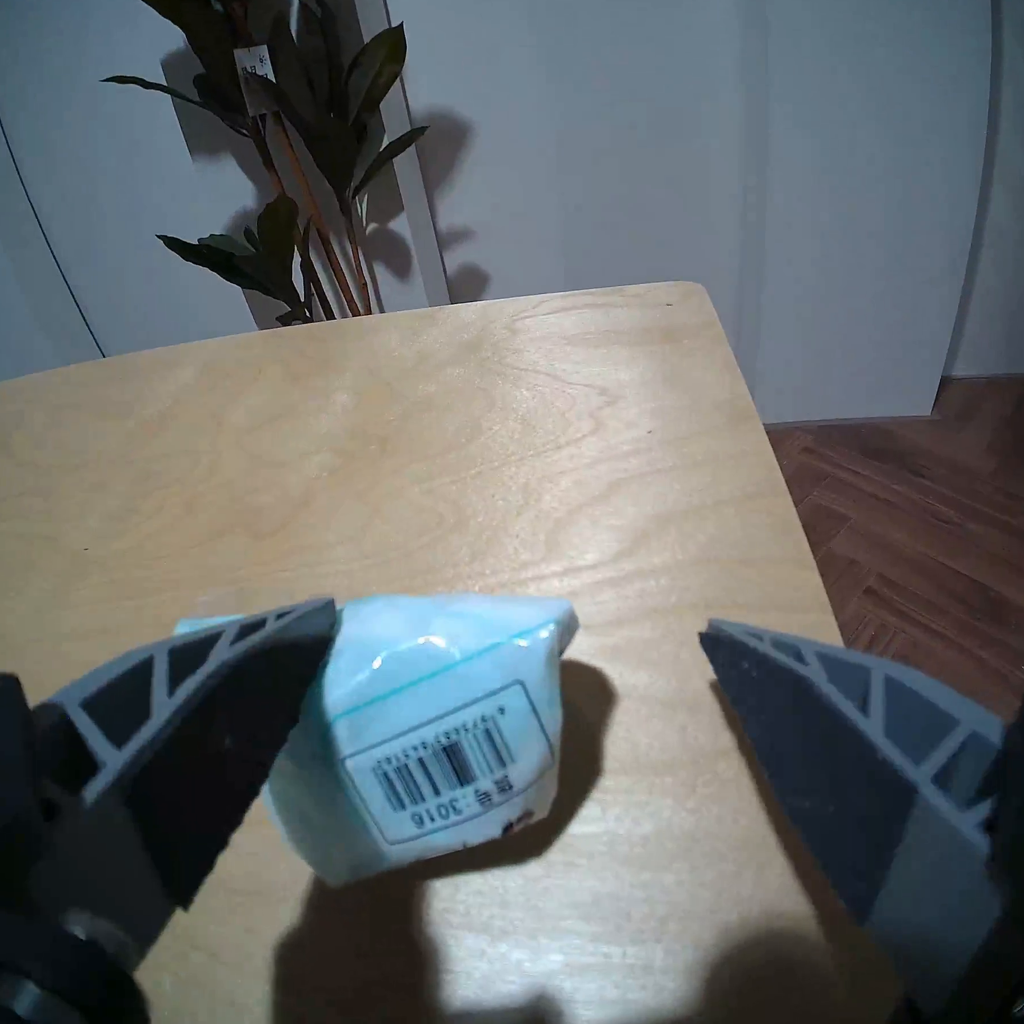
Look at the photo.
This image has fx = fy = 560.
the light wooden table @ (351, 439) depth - 256 mm
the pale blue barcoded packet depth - 96 mm
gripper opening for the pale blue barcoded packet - 49 mm
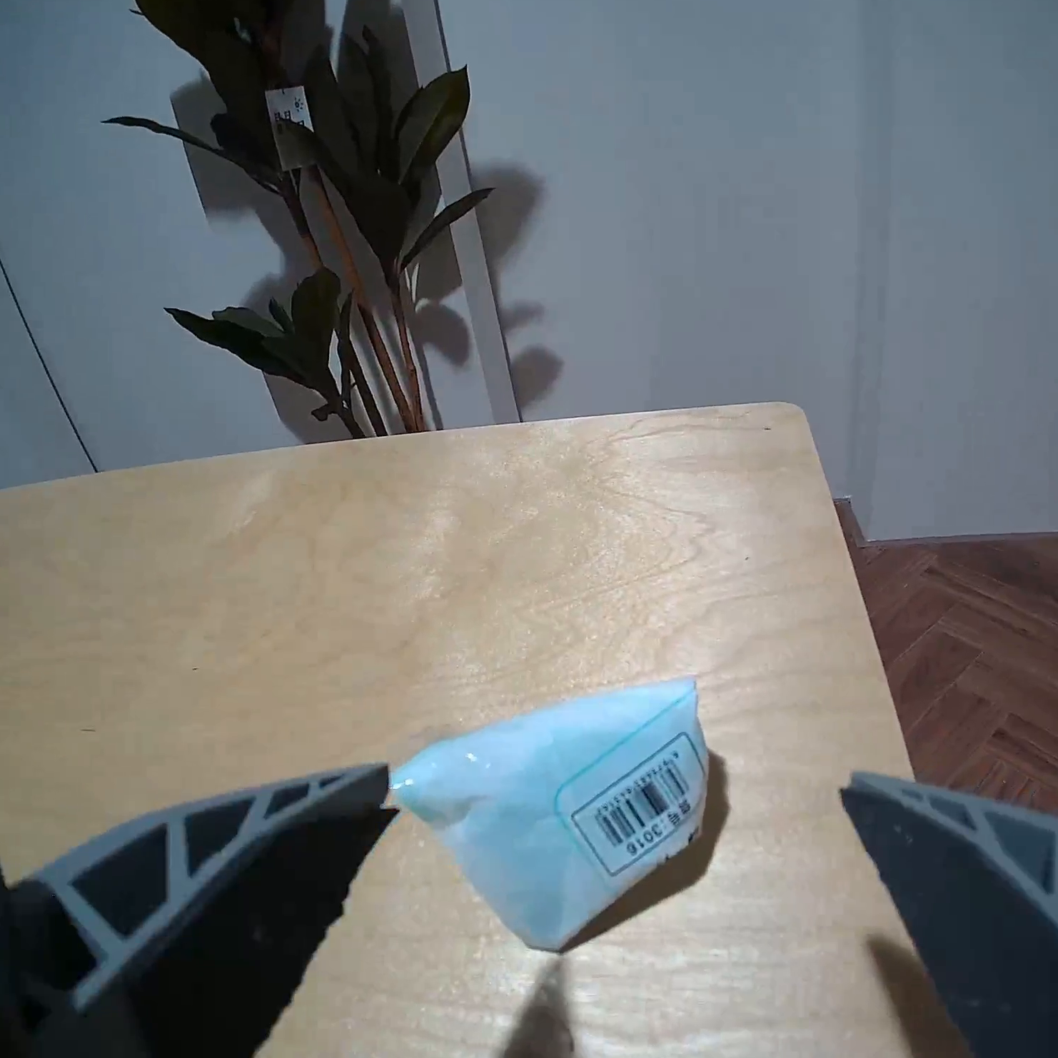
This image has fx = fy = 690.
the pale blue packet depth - 168 mm
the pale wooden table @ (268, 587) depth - 336 mm
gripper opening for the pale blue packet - 52 mm
